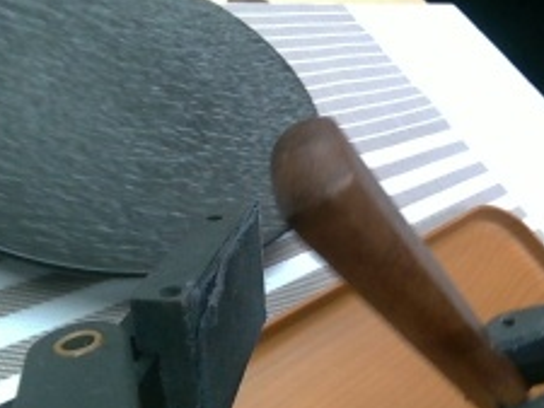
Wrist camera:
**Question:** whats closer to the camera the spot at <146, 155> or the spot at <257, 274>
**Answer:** the spot at <257, 274>

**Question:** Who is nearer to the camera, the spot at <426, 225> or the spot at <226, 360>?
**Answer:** the spot at <226, 360>

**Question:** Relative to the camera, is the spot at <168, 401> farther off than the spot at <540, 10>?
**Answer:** no

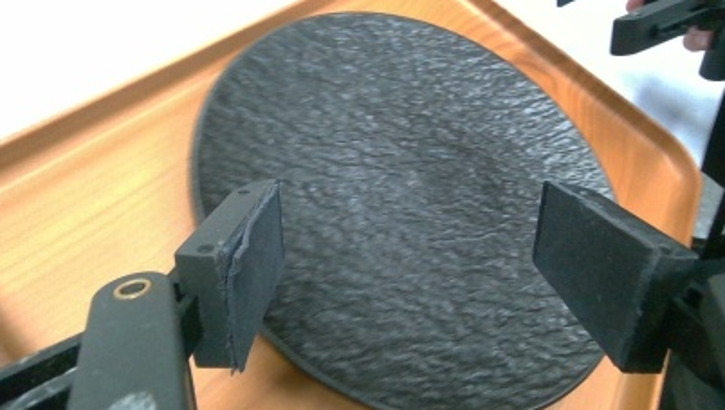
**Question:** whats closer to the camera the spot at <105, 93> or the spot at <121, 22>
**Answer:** the spot at <105, 93>

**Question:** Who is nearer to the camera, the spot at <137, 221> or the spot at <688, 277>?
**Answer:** the spot at <688, 277>

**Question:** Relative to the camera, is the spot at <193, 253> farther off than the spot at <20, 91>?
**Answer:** no

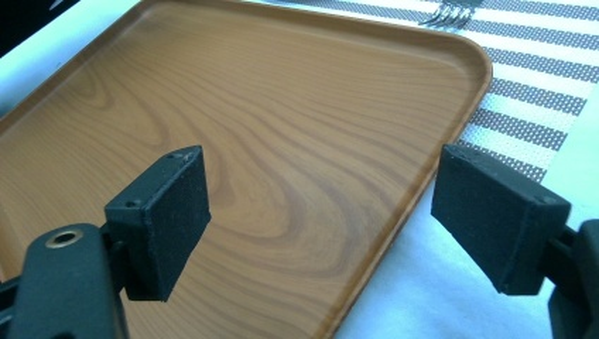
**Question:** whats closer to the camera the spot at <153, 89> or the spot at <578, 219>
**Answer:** the spot at <578, 219>

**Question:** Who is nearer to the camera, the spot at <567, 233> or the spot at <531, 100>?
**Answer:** the spot at <567, 233>

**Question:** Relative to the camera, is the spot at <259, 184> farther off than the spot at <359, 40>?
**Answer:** no

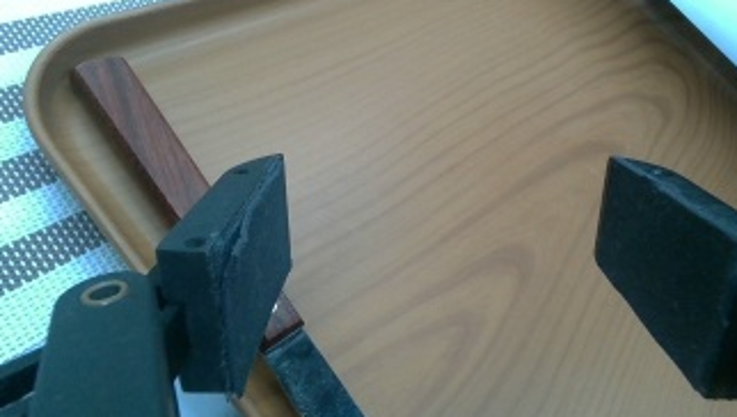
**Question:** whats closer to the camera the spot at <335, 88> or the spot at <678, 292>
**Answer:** the spot at <678, 292>

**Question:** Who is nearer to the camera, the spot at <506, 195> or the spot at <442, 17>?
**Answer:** the spot at <506, 195>

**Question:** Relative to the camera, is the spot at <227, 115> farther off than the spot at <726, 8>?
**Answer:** no

